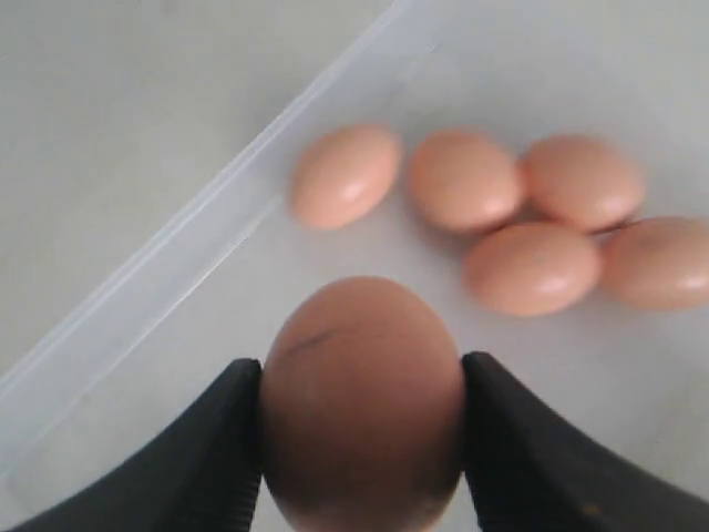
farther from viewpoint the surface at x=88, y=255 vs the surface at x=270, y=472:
surface at x=88, y=255
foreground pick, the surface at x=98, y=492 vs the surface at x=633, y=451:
surface at x=98, y=492
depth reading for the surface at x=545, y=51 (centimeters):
31
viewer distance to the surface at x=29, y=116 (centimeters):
31
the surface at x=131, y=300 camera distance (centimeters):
29
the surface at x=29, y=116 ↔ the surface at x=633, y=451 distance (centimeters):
36
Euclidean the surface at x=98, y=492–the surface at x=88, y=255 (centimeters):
25
